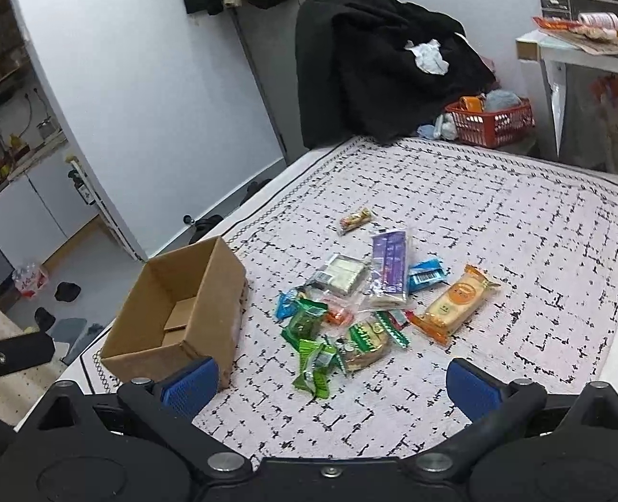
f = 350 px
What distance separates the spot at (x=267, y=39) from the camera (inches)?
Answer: 54.8
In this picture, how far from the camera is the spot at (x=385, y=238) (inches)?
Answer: 16.7
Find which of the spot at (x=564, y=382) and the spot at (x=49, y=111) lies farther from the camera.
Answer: spot at (x=49, y=111)
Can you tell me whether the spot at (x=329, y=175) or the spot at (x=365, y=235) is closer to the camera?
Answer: spot at (x=365, y=235)
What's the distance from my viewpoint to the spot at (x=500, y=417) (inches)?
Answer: 2.6
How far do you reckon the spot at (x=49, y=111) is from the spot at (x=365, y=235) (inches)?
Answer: 113.4
